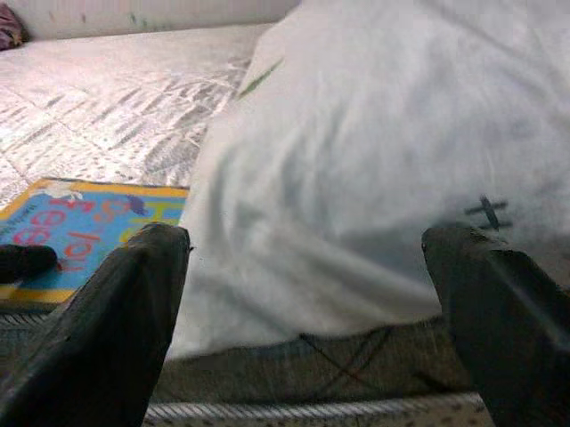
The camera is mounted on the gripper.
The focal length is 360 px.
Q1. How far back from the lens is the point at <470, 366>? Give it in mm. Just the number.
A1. 80

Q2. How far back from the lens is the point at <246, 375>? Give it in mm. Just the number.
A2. 240

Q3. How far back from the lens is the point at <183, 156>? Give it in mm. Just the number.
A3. 463

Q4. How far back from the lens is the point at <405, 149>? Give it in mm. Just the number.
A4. 179

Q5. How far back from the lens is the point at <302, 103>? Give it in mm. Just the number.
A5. 211

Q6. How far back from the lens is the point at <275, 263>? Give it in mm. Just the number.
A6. 201

